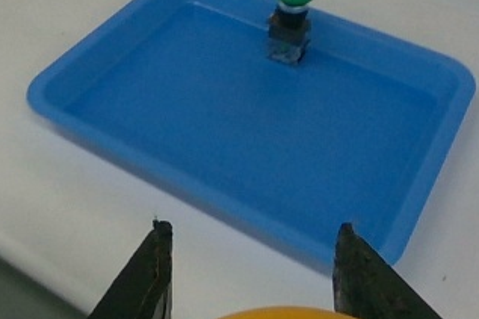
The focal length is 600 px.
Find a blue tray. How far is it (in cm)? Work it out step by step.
Location: (337, 138)
Edge pixels: (92, 32), (431, 184)
Apparent size = sqrt((431 - 92)^2 + (184 - 32)^2) = 372 px
True size: about 32.2 cm
Distance from the camera = focal length * true size / apparent size = 600 * 32.2 / 372 = 51.9 cm
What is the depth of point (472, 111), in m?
0.533
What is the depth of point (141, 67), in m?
0.574
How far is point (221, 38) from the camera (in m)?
0.605
